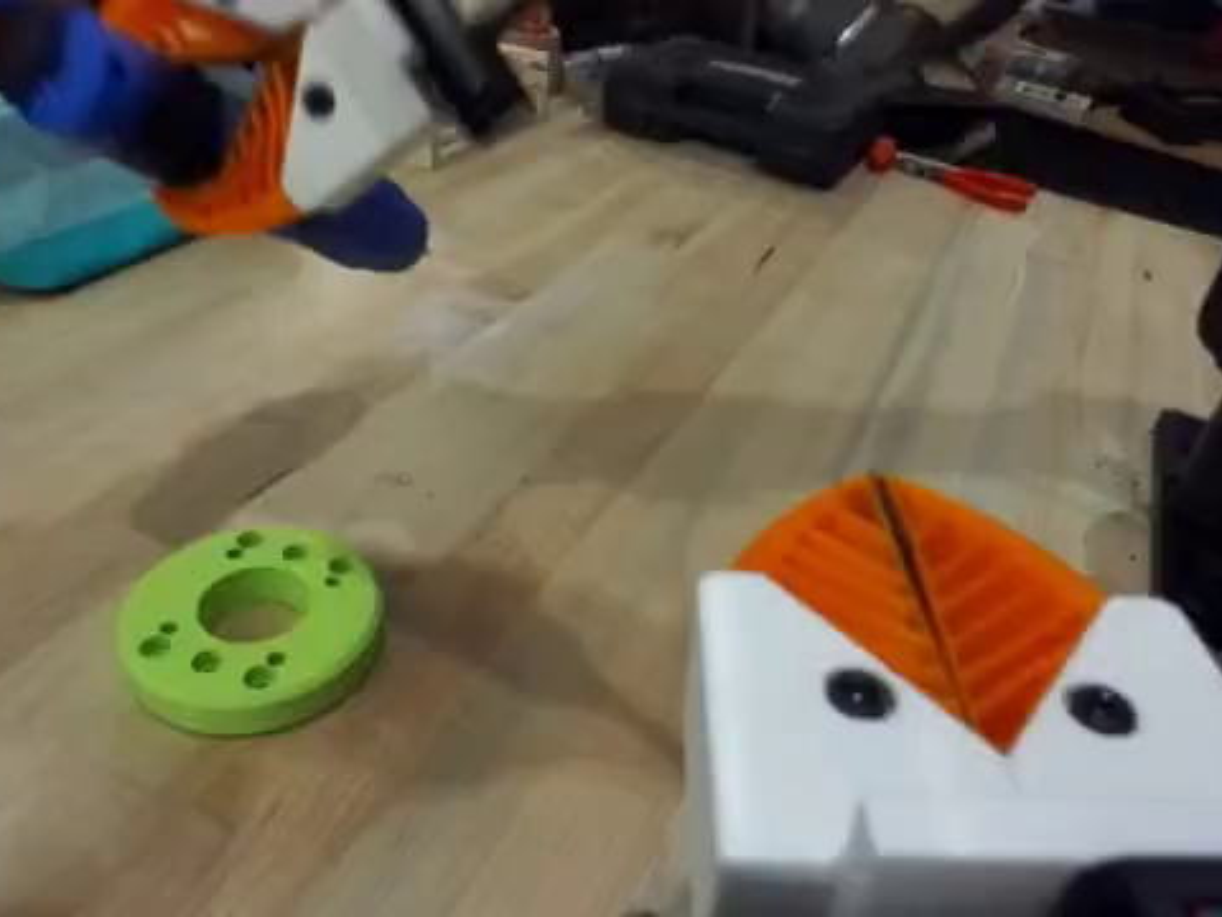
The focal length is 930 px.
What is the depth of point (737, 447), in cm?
49.5
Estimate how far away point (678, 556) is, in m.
0.419
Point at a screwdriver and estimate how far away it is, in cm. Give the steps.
Pixel: (996, 189)
Endpoints: (869, 151), (1032, 200)
Apparent span = sqrt((1032 - 869)**2 + (200 - 151)**2) = 170 px
Actual span ~ 15.7 cm
Distance = focal length * actual span / apparent span = 930 * 15.7 / 170 = 85.9 cm
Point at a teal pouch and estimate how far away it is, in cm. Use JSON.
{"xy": [34, 215], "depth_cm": 50.8}
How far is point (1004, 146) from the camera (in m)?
1.024
